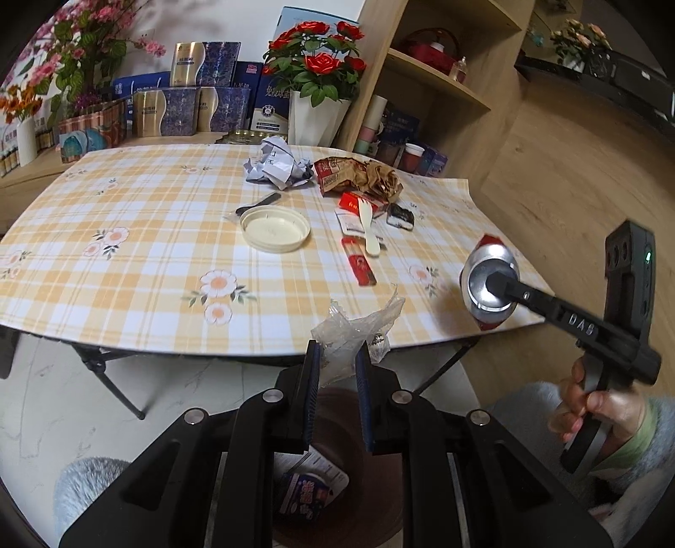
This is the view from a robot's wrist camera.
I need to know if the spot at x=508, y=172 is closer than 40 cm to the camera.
no
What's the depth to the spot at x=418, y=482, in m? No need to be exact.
roughly 0.04 m
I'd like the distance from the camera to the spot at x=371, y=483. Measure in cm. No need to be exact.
roughly 37 cm
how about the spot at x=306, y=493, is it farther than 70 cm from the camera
no
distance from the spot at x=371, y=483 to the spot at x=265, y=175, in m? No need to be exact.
roughly 0.59 m
